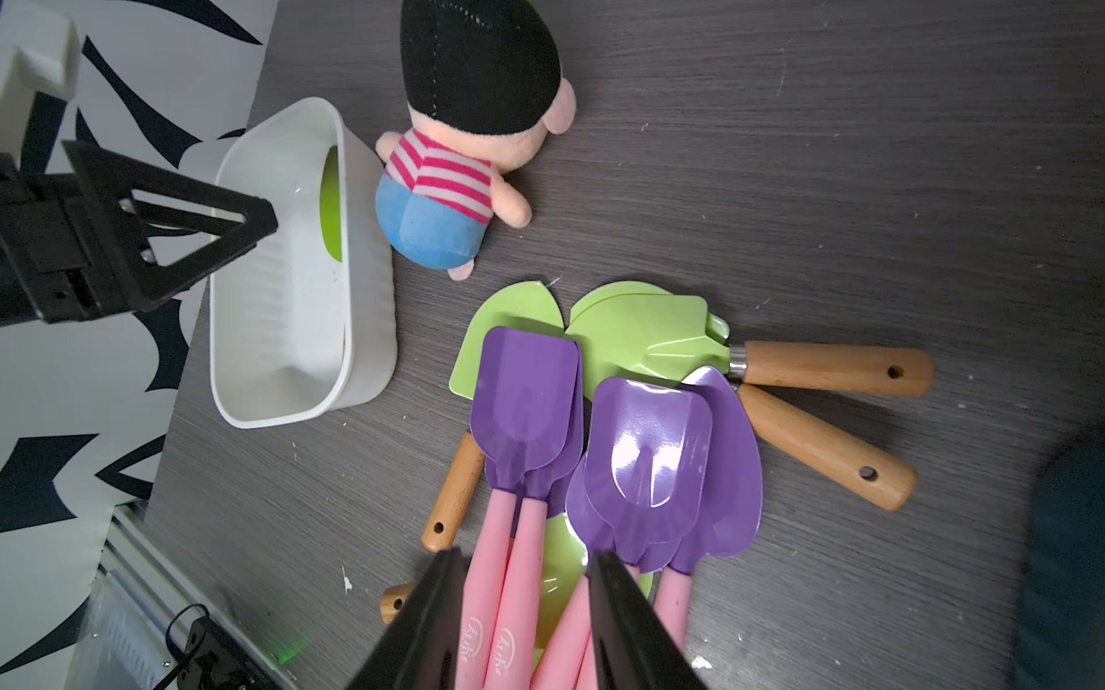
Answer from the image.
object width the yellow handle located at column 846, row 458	2 cm
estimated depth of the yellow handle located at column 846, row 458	18 cm
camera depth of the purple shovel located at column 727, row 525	21 cm
